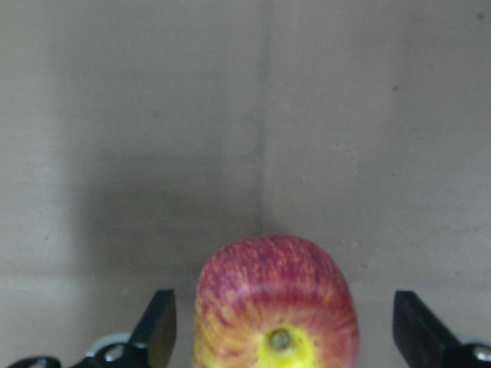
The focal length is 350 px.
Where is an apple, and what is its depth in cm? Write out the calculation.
Position in the image: (275, 308)
Edge pixels: (195, 301), (352, 301)
Size in the image = 352 - 195 = 157 px
Actual size ~ 6.6 cm
Depth = focal length * actual size / size in the image = 350 * 6.6 / 157 = 14.7 cm
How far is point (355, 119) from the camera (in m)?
0.185
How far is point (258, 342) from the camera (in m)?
0.138
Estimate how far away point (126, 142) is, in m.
0.187
